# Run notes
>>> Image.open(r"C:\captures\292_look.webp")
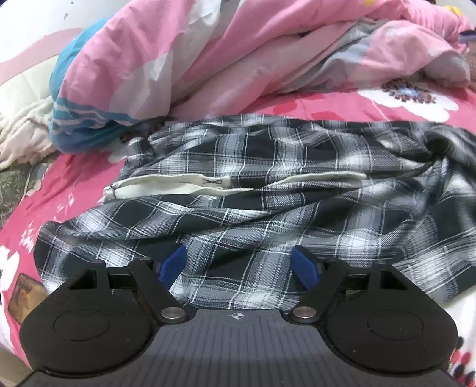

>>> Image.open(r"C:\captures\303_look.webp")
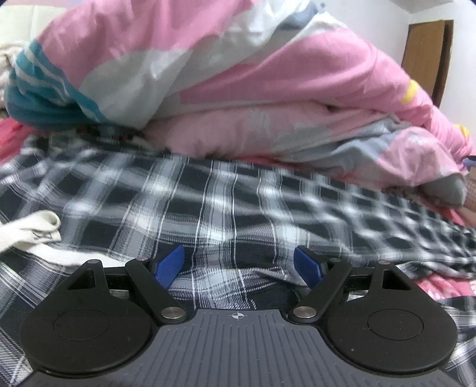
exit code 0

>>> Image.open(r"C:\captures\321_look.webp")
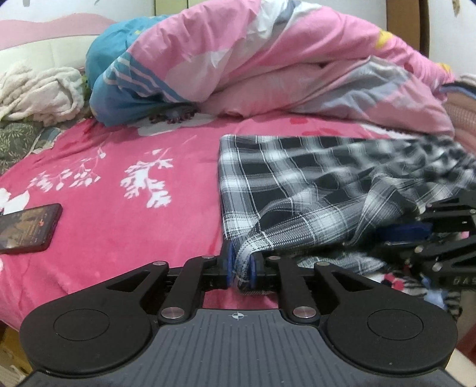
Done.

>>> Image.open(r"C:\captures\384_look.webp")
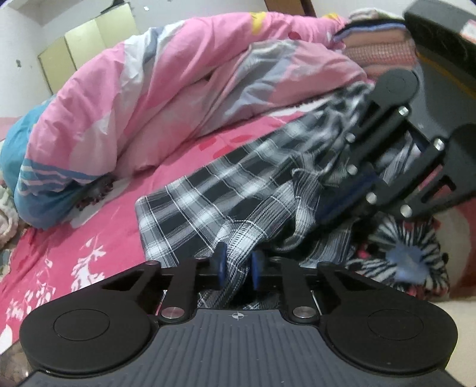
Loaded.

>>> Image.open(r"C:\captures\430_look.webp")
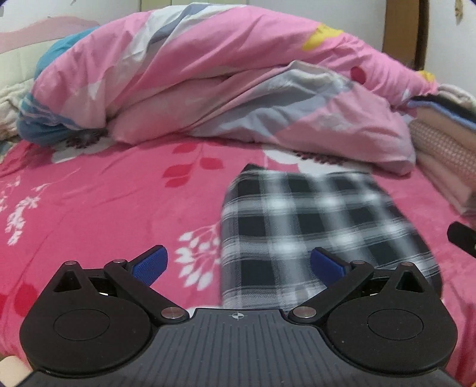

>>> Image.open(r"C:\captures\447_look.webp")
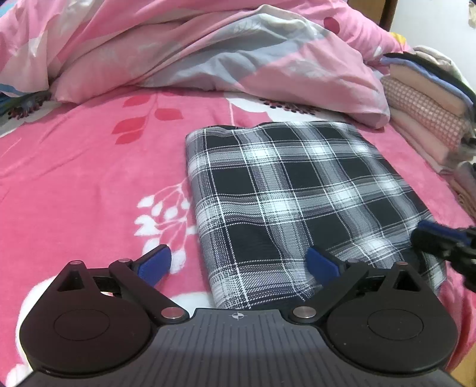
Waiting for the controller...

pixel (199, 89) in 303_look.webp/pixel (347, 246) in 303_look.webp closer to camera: Pixel (347, 246) in 303_look.webp
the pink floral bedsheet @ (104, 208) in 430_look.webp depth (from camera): 283 mm
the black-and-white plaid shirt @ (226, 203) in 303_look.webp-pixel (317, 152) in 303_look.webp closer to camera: The black-and-white plaid shirt @ (226, 203) in 303_look.webp
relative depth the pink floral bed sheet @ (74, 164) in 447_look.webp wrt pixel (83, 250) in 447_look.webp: 66 mm
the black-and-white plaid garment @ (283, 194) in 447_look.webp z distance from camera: 183 mm
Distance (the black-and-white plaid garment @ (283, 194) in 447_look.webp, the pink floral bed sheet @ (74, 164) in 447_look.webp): 235 mm
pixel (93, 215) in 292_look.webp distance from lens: 179 mm
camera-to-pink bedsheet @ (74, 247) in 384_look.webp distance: 308 mm
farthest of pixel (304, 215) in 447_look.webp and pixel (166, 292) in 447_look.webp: Pixel (304, 215) in 447_look.webp
